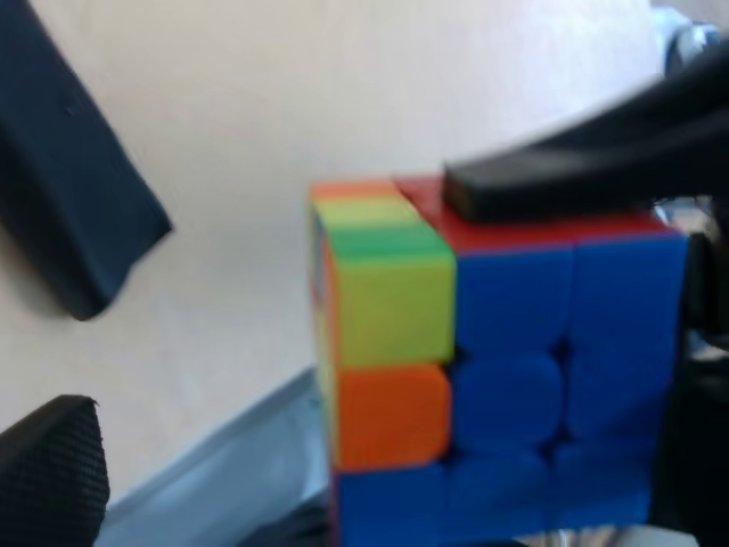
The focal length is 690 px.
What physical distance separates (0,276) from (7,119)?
79 mm

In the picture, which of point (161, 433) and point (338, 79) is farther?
point (338, 79)

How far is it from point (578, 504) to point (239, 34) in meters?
0.372

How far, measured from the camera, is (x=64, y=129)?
0.323 meters

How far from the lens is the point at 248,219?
1.409 feet

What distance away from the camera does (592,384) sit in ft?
0.388

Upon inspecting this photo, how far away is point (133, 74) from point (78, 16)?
0.125ft

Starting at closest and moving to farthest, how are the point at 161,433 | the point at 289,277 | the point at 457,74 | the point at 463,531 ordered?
the point at 463,531
the point at 161,433
the point at 289,277
the point at 457,74

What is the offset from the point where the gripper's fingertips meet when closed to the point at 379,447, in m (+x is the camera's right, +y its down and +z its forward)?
(-0.002, 0.001, -0.005)

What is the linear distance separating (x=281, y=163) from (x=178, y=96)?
7.8 centimetres

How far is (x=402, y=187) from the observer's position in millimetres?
144

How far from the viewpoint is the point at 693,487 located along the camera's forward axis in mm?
114

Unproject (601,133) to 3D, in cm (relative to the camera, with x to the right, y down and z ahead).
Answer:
(4.5, -2.7, 13.4)

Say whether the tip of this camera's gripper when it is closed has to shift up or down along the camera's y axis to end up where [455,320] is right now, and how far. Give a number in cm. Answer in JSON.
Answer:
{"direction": "up", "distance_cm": 2.1}

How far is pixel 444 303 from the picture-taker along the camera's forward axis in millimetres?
108

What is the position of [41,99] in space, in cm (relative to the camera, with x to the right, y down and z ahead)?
(-14.6, -7.9, 31.5)

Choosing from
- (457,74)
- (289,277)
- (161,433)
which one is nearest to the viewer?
(161,433)

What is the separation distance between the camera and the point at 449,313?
109 millimetres

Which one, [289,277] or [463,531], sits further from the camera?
[289,277]

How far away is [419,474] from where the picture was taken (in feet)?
0.389

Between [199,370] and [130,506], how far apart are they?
0.156 metres

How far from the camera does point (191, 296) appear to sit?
1.321ft

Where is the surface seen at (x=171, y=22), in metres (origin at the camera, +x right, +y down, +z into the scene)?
(-0.111, -0.142, 0.395)

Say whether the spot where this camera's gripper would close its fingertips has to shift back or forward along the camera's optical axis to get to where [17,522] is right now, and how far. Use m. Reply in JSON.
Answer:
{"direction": "back", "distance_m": 0.026}

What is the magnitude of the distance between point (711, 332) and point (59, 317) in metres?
0.405

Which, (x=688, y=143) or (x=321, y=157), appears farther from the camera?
(x=321, y=157)

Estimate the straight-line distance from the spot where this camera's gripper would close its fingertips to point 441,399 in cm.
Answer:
1.3
